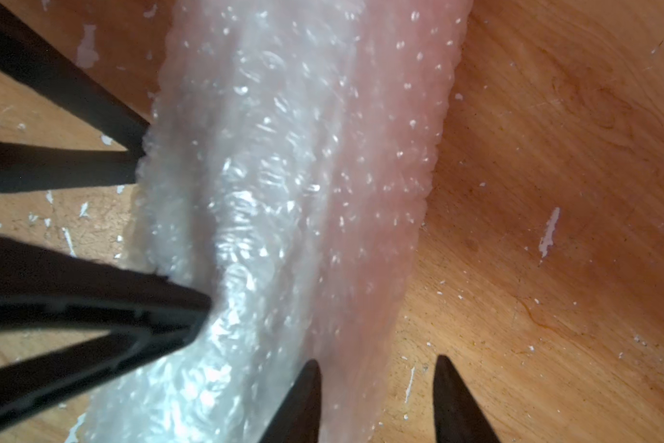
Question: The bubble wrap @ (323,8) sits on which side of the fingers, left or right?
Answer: Looks like left.

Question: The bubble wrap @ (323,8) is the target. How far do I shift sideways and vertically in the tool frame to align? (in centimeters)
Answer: The gripper should go 1.7 cm left and 9.0 cm up.

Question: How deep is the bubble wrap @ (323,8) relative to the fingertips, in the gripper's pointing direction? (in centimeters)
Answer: 4.0 cm from the fingertips.

